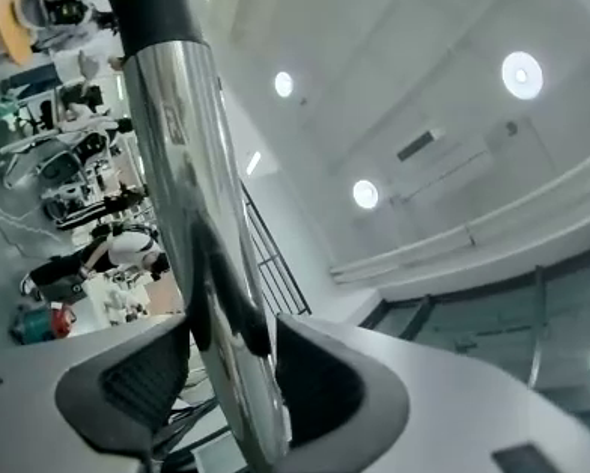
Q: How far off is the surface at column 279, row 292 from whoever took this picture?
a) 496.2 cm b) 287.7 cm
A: a
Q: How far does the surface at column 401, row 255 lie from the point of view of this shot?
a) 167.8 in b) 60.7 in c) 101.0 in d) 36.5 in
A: a
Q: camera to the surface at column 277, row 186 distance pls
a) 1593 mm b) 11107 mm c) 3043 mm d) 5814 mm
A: d
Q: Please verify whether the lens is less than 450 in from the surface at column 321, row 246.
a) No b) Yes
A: b
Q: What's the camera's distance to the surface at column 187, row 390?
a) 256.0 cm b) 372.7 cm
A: a
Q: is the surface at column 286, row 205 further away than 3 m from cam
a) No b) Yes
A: b
